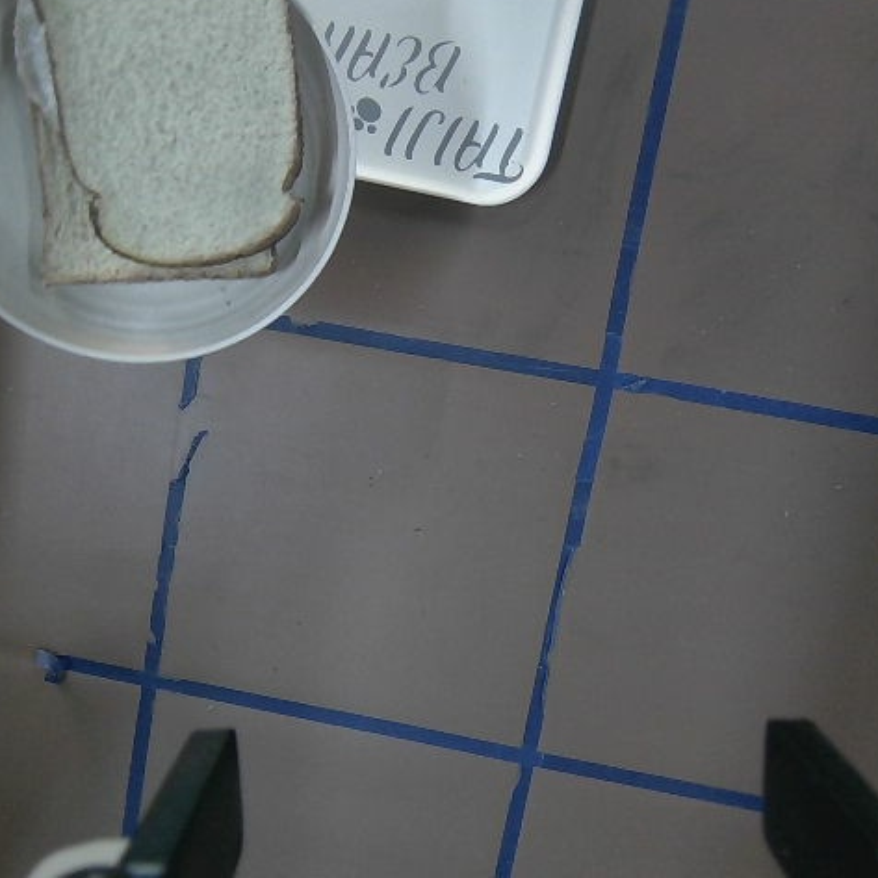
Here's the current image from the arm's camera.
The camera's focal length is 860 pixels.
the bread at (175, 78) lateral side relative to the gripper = left
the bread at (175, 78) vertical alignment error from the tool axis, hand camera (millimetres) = up: 181
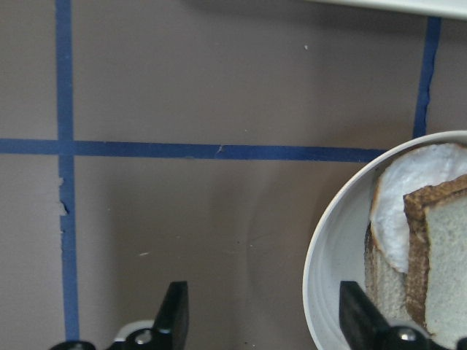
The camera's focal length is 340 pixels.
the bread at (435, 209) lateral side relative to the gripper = right
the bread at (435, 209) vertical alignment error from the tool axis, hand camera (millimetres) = up: 35
